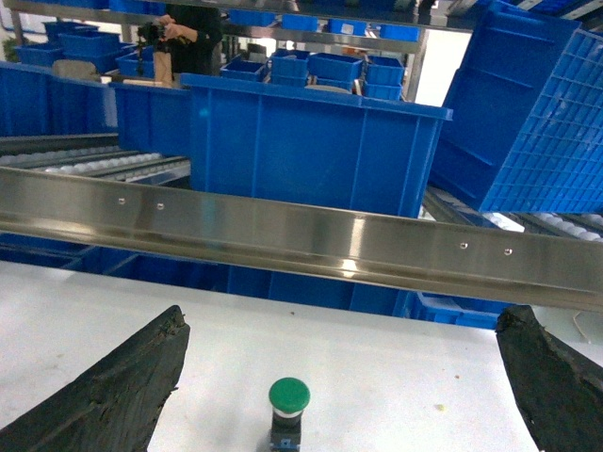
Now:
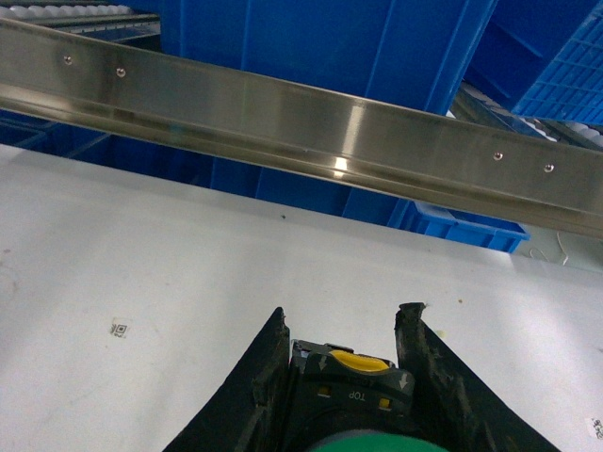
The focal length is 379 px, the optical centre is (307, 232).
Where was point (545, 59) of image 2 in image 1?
[495, 167]
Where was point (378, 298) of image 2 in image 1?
[380, 379]
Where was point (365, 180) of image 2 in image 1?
[359, 275]
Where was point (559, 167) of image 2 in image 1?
[516, 250]
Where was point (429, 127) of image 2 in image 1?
[403, 228]
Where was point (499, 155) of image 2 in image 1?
[465, 245]
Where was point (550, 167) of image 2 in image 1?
[509, 250]
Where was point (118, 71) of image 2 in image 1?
[158, 205]
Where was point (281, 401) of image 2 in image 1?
on the gripper
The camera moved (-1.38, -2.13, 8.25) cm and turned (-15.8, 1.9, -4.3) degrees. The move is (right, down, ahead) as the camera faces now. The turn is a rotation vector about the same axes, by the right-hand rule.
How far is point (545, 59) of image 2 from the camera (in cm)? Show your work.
Same point in image 1: (495, 167)
Lens distortion: small
With the camera's turn undone = (495, 167) rotated by (15.8, -1.9, 4.3) degrees = (503, 69)
Shift in x = 503 - 545 = -42 px
Pixels from centre = 503 - 307 = 196 px
Depth = (focal length * move right - pixels from centre * move ahead) / shift = (379 * (-1.38) - 196 * 8.25) / (-42) = (-523.02 - 1617) / (-42) = -2140.02 / (-42) = 51.0 cm
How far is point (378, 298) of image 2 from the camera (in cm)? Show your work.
Same point in image 1: (380, 379)
Lens distortion: small
With the camera's turn undone = (380, 379) rotated by (15.8, -1.9, 4.3) degrees = (356, 272)
Shift in y = 272 - 298 = -26 px
Pixels from centre = 272 - 232 = 40 px
Depth = (focal length * move down - pixels from centre * move ahead) / shift = (379 * (-2.13) - 40 * 8.25) / (-26) = (-807.27 - 330) / (-26) = -1137.27 / (-26) = 43.7 cm
